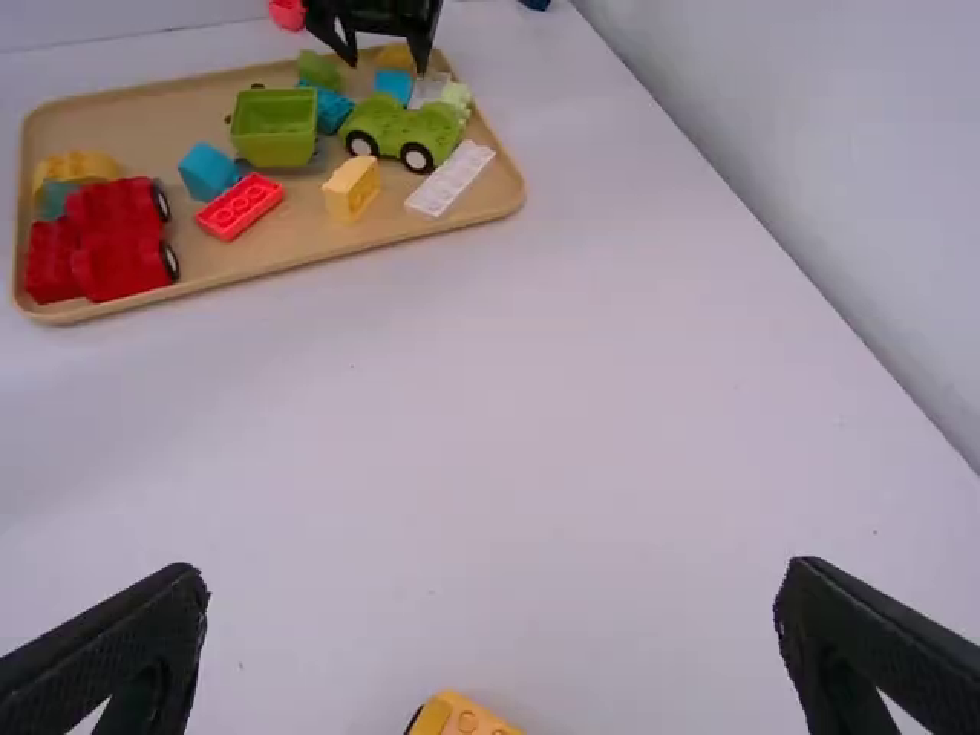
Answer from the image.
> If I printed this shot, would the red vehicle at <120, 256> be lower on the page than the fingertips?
no
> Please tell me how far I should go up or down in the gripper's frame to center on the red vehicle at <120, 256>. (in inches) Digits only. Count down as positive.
1.2
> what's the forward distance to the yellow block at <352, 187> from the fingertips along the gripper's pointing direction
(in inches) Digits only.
15.6
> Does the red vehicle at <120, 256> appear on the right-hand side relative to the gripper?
no
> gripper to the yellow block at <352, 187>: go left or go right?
left
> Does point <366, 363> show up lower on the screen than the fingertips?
no
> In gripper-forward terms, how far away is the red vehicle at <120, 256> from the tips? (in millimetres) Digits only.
325
